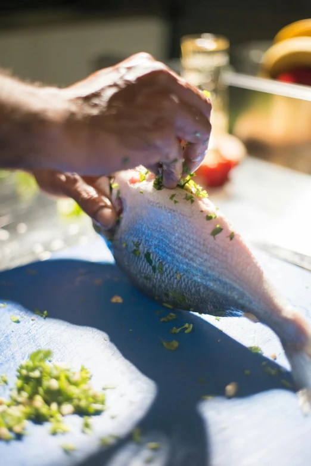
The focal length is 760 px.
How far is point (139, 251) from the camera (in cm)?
63.7
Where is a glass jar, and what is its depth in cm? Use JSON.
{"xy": [208, 74], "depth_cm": 100.1}
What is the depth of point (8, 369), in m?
0.597
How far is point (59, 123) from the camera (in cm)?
51.5
